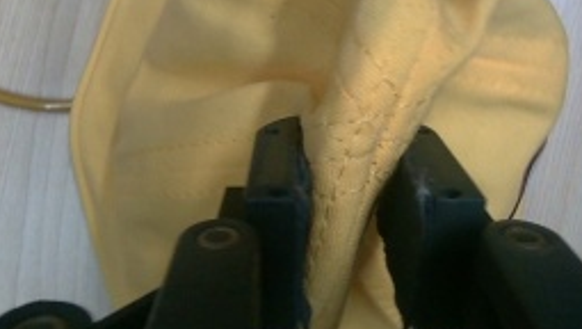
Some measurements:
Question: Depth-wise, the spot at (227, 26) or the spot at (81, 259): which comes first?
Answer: spot at (227, 26)

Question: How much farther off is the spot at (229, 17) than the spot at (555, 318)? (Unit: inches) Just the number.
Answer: 2.4

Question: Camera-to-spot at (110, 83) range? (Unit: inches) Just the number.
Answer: 7.7

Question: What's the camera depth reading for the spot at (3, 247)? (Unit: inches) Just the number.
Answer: 8.1

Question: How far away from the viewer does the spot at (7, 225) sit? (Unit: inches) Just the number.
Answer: 8.1

